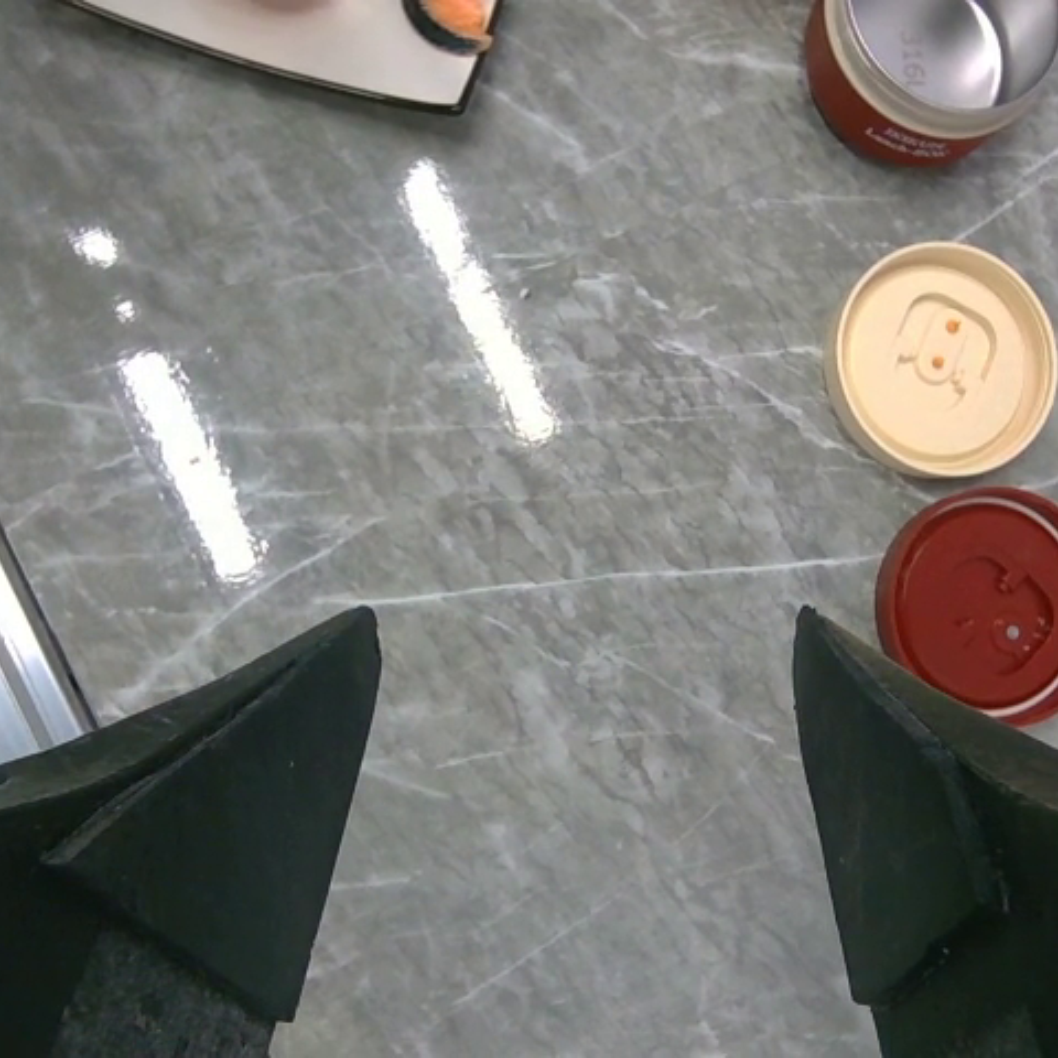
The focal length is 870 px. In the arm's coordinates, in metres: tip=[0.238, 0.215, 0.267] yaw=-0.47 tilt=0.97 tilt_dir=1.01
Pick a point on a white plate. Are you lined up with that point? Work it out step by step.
White plate: at (353, 45)
Going straight down, the gripper lands at: (531, 614)
Offset right in the picture ≈ -0.086 m
Offset up in the picture ≈ 0.262 m
Picture right, in the arm's axes = (cos(yaw), sin(yaw)) = (cos(-0.47), sin(-0.47)) = (0.892, -0.453)
Picture up, in the arm's axes = (-sin(yaw), cos(yaw)) = (0.453, 0.892)
Move = offset right · picture right + offset up · picture up = -0.086 · (0.892, -0.453) + 0.262 · (0.453, 0.892) = (0.042, 0.273) m
New position = tip + move = (0.238, 0.215) + (0.042, 0.273) = (0.280, 0.488) m
Length of the move = √(0.042² + 0.273²) = 0.276 m
Lined up (within 0.02 m)? 0.276 ≥ 0.02, so no
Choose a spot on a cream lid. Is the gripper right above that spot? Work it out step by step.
Cream lid: at (940, 353)
Going straight down, the gripper lands at: (531, 614)
Offset right in the picture ≈ 0.204 m
Offset up in the picture ≈ 0.132 m
Picture right, in the arm's axes = (cos(yaw), sin(yaw)) = (cos(-0.47), sin(-0.47)) = (0.892, -0.453)
Picture up, in the arm's axes = (-sin(yaw), cos(yaw)) = (0.453, 0.892)
Move = offset right · picture right + offset up · picture up = 0.204 · (0.892, -0.453) + 0.132 · (0.453, 0.892) = (0.242, 0.025) m
New position = tip + move = (0.238, 0.215) + (0.242, 0.025) = (0.480, 0.240) m
Length of the move = √(0.242² + 0.025²) = 0.243 m
Lined up (within 0.02 m)? 0.243 ≥ 0.02, so no
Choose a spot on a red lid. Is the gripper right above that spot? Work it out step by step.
Red lid: at (995, 583)
Going straight down, the gripper lands at: (531, 614)
Offset right in the picture ≈ 0.232 m
Offset up in the picture ≈ 0.016 m
Picture right, in the arm's axes = (cos(yaw), sin(yaw)) = (cos(-0.47), sin(-0.47)) = (0.892, -0.453)
Picture up, in the arm's axes = (-sin(yaw), cos(yaw)) = (0.453, 0.892)
Move = offset right · picture right + offset up · picture up = 0.232 · (0.892, -0.453) + 0.016 · (0.453, 0.892) = (0.214, -0.091) m
New position = tip + move = (0.238, 0.215) + (0.214, -0.091) = (0.452, 0.124) m
Length of the move = √(0.214² + (-0.091)²) = 0.233 m
Lined up (within 0.02 m)? 0.233 ≥ 0.02, so no
